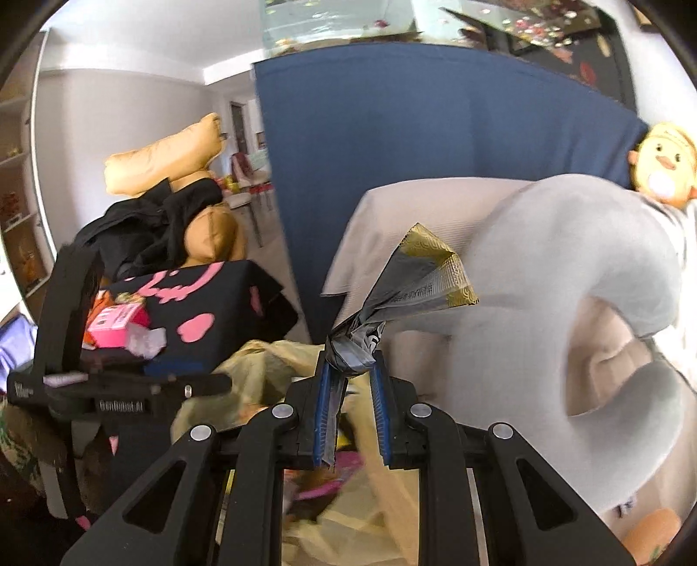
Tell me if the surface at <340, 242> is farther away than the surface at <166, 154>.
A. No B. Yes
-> A
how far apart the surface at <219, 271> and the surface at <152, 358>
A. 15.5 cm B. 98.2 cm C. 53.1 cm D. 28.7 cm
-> D
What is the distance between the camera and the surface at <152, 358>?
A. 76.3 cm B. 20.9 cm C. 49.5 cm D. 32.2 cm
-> D
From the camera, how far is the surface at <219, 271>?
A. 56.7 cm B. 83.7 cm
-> A
